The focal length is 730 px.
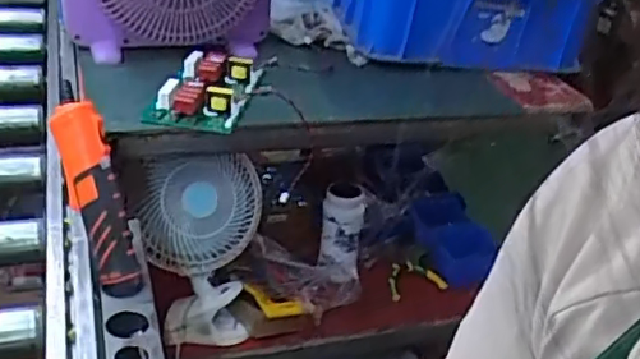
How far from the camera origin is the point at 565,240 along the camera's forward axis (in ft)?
0.90

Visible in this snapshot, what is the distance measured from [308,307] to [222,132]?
358 mm

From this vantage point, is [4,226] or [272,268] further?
[272,268]

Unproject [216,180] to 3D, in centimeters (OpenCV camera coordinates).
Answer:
(-15.0, 0.2, 105.5)

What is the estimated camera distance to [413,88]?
3.632 feet

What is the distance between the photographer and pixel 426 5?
1.11m

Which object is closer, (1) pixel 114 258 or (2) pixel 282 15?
(1) pixel 114 258

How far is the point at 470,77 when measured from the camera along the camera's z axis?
1162 mm

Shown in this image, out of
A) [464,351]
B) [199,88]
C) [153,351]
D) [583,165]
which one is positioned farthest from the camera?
[199,88]

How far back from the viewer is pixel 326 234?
1.28 meters

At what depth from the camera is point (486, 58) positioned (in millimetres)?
1195

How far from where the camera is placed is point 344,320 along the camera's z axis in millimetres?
1209

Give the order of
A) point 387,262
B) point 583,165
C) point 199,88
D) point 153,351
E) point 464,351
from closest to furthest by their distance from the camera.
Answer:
point 583,165 → point 464,351 → point 153,351 → point 199,88 → point 387,262

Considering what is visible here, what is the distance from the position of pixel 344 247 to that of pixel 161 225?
369 millimetres

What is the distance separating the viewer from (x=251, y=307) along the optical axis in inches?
45.08

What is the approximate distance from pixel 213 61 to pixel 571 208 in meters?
0.82

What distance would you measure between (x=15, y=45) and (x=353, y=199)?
0.61 metres

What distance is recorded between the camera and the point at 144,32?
105.2 centimetres

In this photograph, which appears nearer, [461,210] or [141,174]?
[141,174]

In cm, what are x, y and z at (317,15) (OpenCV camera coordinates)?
(-0.4, -27.9, 124.2)

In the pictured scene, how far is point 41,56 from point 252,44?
12.98 inches

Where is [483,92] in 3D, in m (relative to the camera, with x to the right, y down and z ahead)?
(0.262, -0.139, 1.159)

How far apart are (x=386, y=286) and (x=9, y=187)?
2.218 feet
